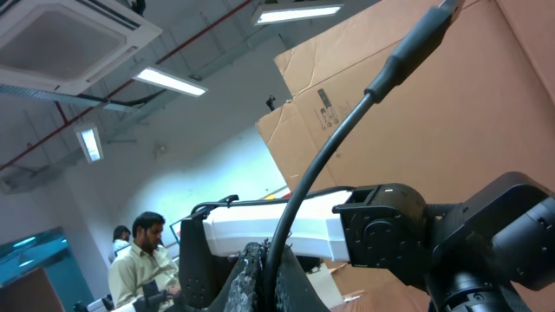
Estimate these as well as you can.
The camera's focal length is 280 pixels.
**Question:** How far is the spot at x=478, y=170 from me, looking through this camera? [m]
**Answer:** About 0.861 meters

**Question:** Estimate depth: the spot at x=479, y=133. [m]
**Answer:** About 0.859 meters

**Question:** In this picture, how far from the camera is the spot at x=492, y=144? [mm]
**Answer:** About 851 millimeters

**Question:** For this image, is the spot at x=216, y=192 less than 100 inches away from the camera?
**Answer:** No

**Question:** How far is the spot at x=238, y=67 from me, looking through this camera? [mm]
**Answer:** About 4188 millimeters

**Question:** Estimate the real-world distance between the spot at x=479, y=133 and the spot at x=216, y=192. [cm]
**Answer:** About 384.2 centimeters

